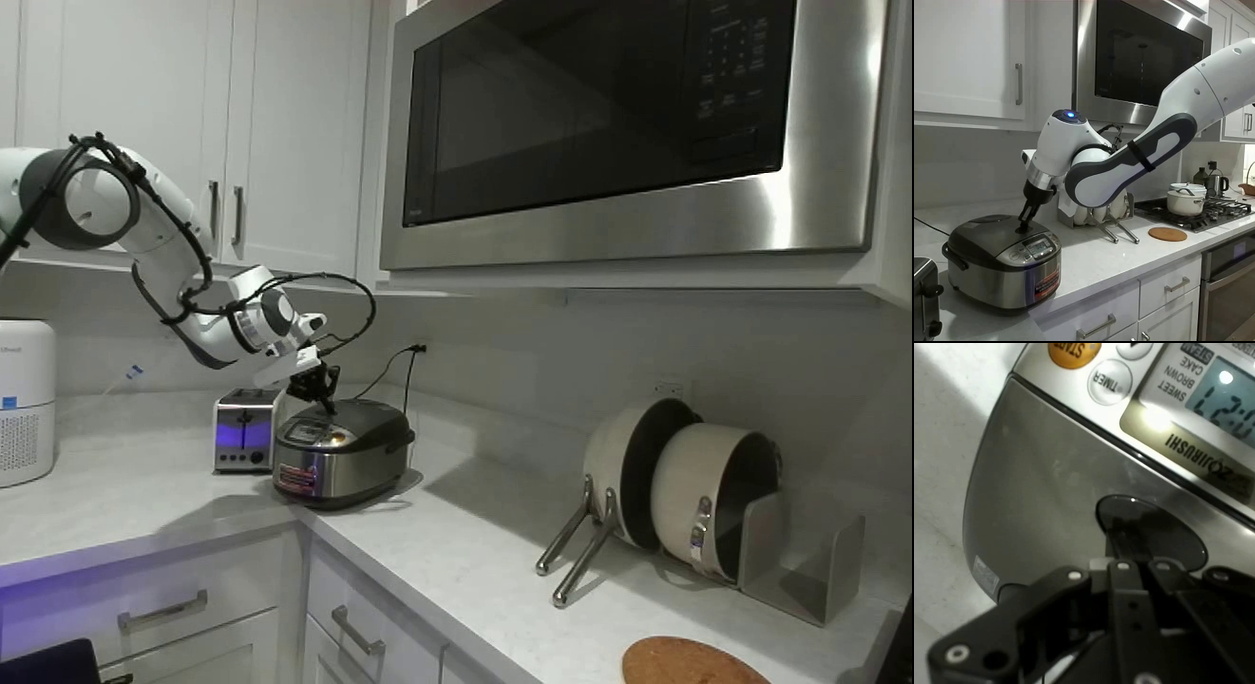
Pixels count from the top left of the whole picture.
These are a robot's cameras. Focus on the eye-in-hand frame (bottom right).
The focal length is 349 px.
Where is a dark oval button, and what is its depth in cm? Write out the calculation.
Pixel: (1177, 539)
Opposite edges: (1098, 502), (1207, 557)
Apparent size = sqrt((1207 - 1098)^2 + (557 - 502)^2) = 122 px
True size ≈ 5.8 cm
Depth = focal length * true size / apparent size = 349 * 5.8 / 122 = 16.6 cm
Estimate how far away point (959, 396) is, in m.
0.44
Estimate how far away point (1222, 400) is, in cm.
14.5
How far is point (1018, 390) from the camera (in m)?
0.17
